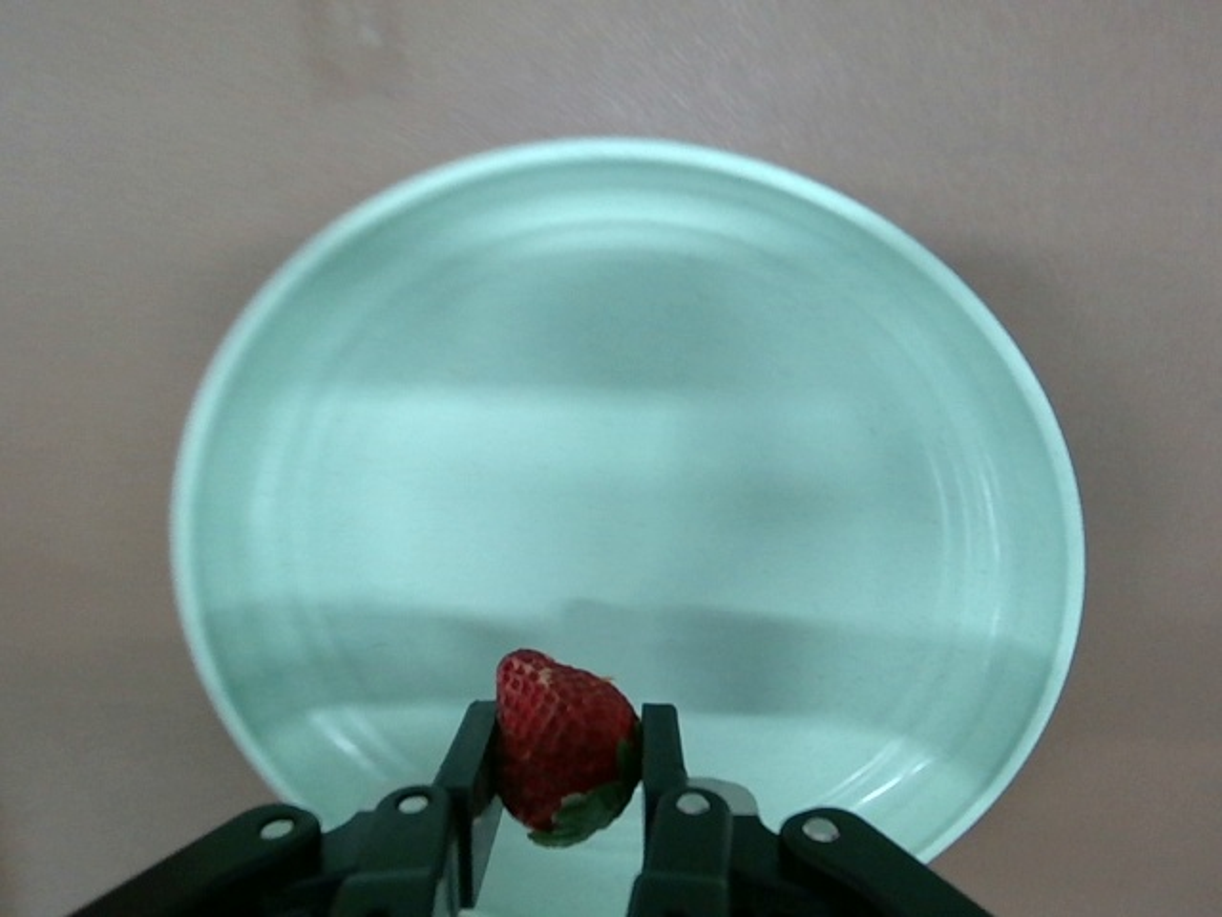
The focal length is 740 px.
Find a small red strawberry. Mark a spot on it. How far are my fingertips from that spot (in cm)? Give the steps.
Where the fingertips would meet: pixel (570, 746), depth ≈ 16.4 cm
Small red strawberry: pixel (569, 730), depth ≈ 14.2 cm
Ahead = object depth − fingertip depth = 14.2 − 16.4 = -2.2 cm
Right of the fingertips ≈ 0.1 cm
Down from the fingertips ≈ -1.1 cm
Distance = √(ahead² + right² + down²) = √((-2.2)² + 0.1² + (-1.1)²) = 2.5 cm
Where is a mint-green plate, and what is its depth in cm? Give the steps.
Location: (634, 409)
Edges: (180, 466), (1078, 515)
Span in pixels = √((1078 − 180)² + (515 − 466)²) = 899 px
Actual span ≈ 18.4 cm
Depth = focal length × actual span ÷ span in pixels = 740 × 18.4 ÷ 899 = 15.1 cm
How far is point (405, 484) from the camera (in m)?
0.176
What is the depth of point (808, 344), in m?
0.157
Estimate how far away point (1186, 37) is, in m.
0.140
